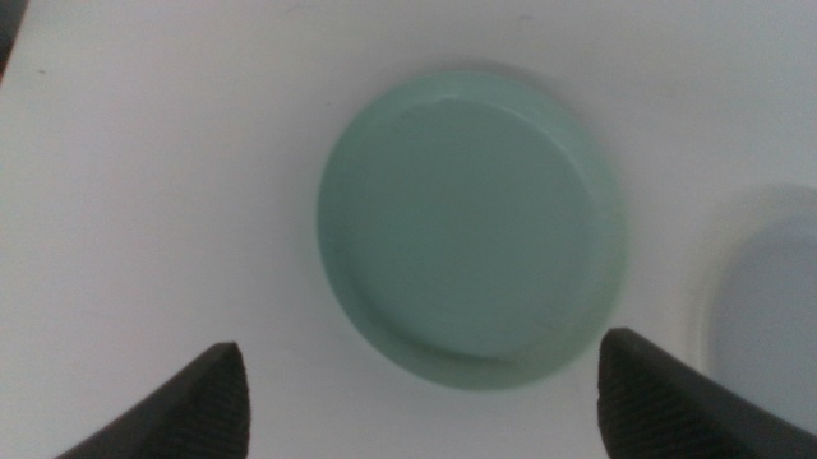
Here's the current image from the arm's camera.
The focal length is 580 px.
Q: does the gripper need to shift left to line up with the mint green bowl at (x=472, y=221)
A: No.
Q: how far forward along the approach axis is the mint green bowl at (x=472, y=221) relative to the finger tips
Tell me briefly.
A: Close to 23.5 cm.
